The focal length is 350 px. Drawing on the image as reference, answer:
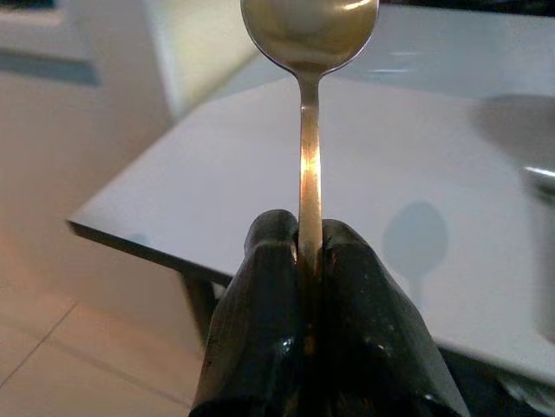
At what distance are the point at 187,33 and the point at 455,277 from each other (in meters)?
0.316

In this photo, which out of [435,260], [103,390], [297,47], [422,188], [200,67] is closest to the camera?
[297,47]

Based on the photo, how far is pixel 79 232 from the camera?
25.4cm

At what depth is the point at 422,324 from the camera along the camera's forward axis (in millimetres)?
62

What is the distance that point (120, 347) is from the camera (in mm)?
888

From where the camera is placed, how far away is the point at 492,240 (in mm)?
221

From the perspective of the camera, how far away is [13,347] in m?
0.910

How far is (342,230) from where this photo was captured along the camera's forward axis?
0.082m

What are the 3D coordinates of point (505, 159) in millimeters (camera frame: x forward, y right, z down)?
(283, 185, -36)

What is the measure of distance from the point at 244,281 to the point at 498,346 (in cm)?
16.6

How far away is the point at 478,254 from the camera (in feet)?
0.699

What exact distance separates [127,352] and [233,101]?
767mm

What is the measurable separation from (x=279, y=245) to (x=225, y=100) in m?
0.337

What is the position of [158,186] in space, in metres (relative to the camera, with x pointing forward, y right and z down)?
(0.277, -0.094, -0.014)

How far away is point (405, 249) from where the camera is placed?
217 millimetres

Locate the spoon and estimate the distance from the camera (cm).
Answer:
[309, 51], 11.4 cm

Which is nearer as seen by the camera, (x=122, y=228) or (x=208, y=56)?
(x=122, y=228)
